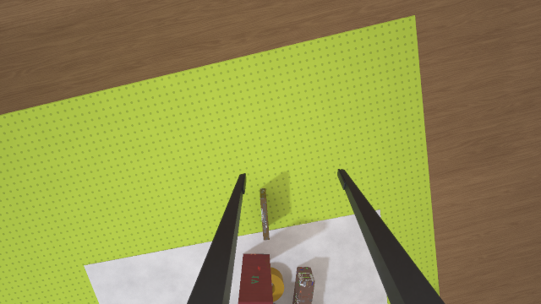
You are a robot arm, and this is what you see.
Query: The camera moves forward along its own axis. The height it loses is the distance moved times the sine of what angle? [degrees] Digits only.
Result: 78
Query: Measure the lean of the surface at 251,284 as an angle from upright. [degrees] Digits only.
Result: 0
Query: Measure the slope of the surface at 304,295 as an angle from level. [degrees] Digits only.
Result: 0
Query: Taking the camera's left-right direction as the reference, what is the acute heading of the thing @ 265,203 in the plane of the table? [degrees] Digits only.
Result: 86
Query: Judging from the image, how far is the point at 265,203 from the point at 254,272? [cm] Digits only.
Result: 13
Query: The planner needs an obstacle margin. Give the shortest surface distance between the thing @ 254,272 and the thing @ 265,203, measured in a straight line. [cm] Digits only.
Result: 6
